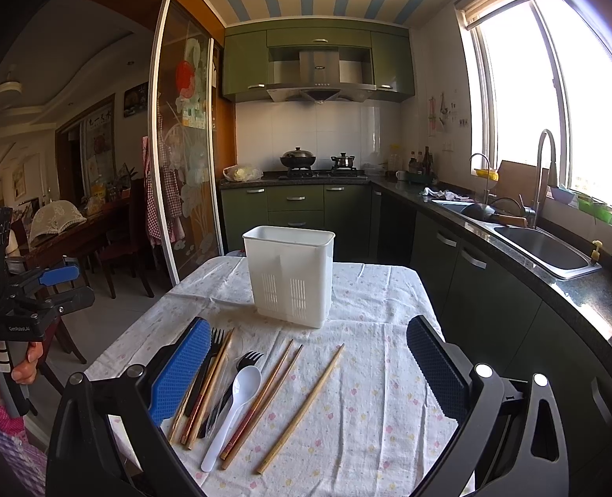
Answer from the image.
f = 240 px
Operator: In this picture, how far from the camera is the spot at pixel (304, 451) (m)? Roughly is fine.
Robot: That's 0.20 metres.
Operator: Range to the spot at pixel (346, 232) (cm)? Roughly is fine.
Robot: Close to 207 centimetres.
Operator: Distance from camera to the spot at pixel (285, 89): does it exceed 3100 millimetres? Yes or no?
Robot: No
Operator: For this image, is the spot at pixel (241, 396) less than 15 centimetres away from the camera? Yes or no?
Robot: No
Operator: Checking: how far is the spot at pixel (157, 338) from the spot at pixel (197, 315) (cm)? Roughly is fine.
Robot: About 10 centimetres, straight-line.
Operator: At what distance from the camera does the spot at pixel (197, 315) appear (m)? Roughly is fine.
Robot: 0.43 metres, roughly.
